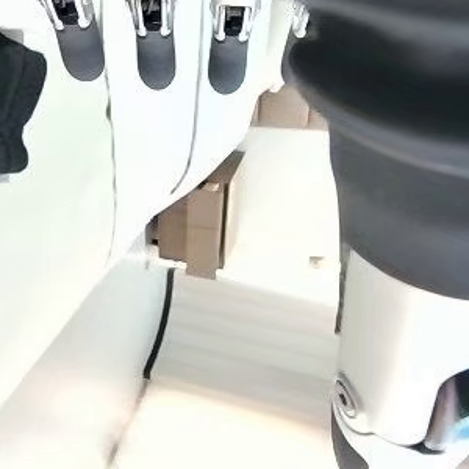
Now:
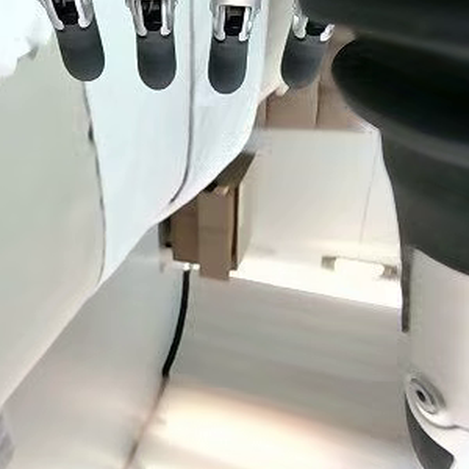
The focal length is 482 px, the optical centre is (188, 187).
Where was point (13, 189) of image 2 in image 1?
[34, 160]
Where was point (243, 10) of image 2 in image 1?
on the gripper
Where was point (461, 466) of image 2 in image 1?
on the gripper
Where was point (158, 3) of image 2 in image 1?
on the gripper
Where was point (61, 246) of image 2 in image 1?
[76, 227]
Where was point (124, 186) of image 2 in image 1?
[135, 169]
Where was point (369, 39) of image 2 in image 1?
on the gripper
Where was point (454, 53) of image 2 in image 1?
on the gripper
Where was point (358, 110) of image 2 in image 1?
on the gripper
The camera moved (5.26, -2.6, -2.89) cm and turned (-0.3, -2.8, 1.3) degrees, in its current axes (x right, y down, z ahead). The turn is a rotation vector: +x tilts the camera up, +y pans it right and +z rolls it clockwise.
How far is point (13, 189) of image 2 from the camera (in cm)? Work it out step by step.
Match in image 1: (34, 160)
Lens distortion: small
Corrected for the turn = (34, 160) rotated by (0.3, 2.8, -1.3) degrees = (59, 161)
Shift in x = 59 − 13 = 46 px
Pixels from centre = 59 − 188 = -129 px
Depth = (focal length × move right − pixels from centre × move ahead) ÷ shift = (482 × 5.26 − (-129) × (-2.89)) ÷ 46 = (2535.32 − 372.81) ÷ 46 = 2162.51 ÷ 46 = 47.0 cm
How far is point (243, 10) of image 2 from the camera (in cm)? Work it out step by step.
Match in image 1: it moves with the camera, so can't triangulate
Depth ≈ 14.5 cm
